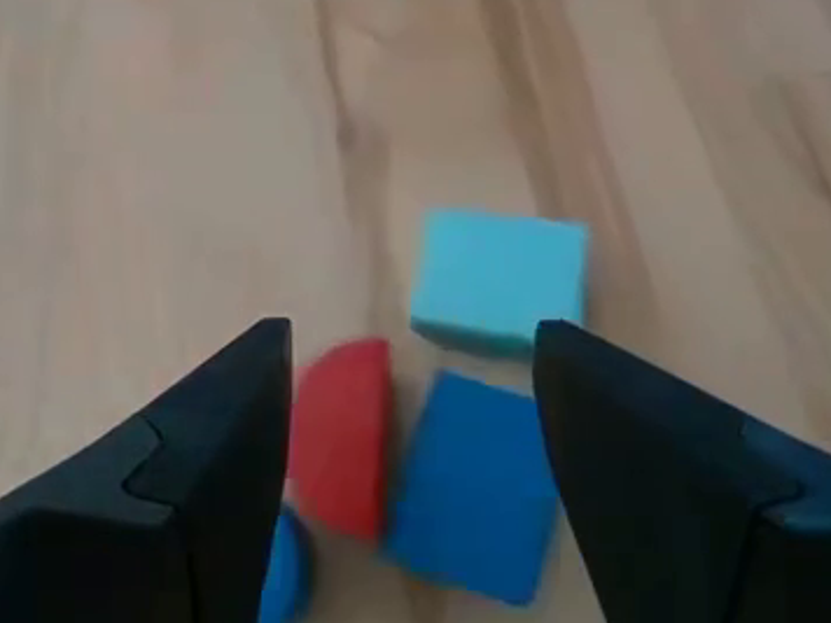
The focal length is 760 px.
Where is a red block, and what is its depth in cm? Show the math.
Position in the image: (344, 397)
Opposite edges: (333, 528), (345, 344)
Size in the image = √((345 − 333)² + (528 − 344)²) = 184 px
Actual size ≈ 3.5 cm
Distance = focal length × actual size / size in the image = 760 × 3.5 / 184 = 14.5 cm
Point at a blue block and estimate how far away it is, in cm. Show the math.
Position in the image: (479, 498)
Opposite edges: (453, 584), (509, 394)
Size in the image = √((509 − 453)² + (584 − 394)²) = 198 px
Actual size ≈ 3.8 cm
Distance = focal length × actual size / size in the image = 760 × 3.8 / 198 = 14.6 cm
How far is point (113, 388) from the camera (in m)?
0.182
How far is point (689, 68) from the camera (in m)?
0.207
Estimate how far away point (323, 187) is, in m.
0.201
